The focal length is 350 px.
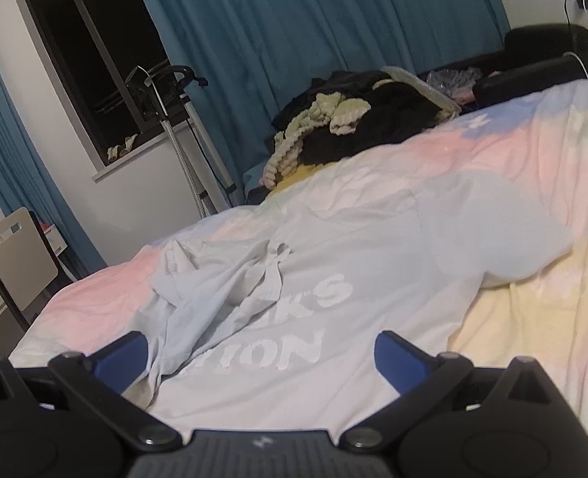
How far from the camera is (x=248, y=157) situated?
5.224 ft

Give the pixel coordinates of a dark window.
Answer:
(90, 50)

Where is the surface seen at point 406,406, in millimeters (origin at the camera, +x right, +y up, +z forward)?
(25, -36, 68)

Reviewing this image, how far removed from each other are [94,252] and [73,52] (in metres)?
1.21

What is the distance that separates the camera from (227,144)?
1549 millimetres

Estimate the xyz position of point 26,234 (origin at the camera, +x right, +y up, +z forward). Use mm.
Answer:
(-1069, 28, 1113)

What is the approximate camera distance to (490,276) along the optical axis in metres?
0.27

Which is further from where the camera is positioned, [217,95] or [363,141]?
[217,95]

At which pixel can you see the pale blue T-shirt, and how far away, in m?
[362,276], 0.354 m

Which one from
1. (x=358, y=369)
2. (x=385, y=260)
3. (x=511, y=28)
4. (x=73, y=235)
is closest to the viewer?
(x=358, y=369)

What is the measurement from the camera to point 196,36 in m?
1.35

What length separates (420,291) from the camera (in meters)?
0.29

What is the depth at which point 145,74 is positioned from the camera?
1.16 m

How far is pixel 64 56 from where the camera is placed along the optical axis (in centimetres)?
148.8

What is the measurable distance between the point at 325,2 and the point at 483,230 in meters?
1.47

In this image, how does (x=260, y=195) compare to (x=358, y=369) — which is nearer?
(x=358, y=369)

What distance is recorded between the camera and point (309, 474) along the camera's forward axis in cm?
4.7

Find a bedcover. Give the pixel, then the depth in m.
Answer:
(550, 173), 0.373 m

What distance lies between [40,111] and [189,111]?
1.07 m

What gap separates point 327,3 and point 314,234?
1.38 meters
